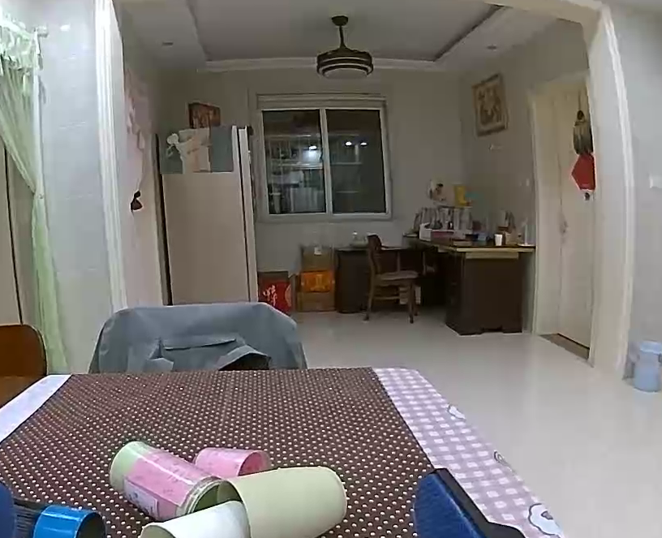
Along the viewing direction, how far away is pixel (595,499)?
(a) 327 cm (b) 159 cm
(b)
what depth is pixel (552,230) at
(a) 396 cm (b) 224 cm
(a)
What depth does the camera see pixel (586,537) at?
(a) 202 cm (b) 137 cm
(b)
